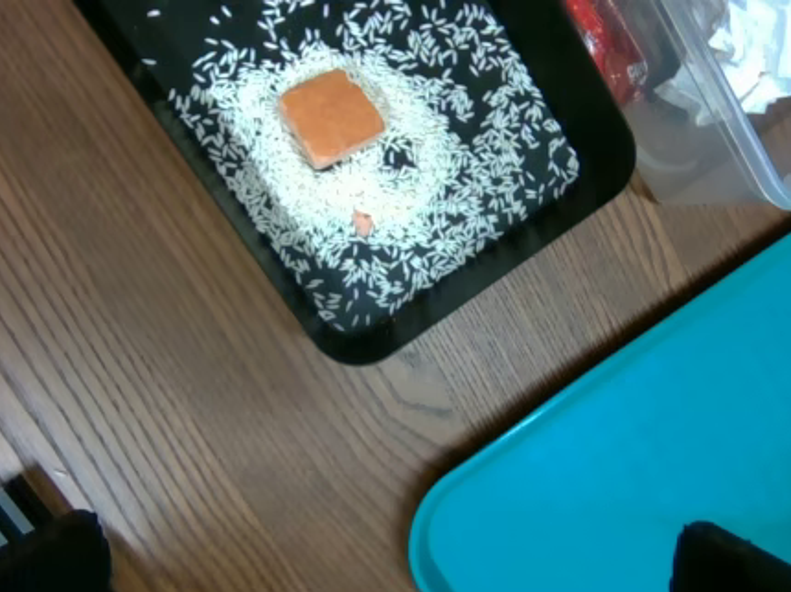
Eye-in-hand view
Lining the jaws up with the white tissue requires a translation of 19 centimeters to the right and 7 centimeters up.
Depth-wise, along the approach, the teal tray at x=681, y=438 lies in front of the fingers by 22 centimeters.
In the gripper's forward direction, the gap from the tips to the white tissue measures 26 centimeters.
Aligning the TCP with the teal tray requires a shift to the right.
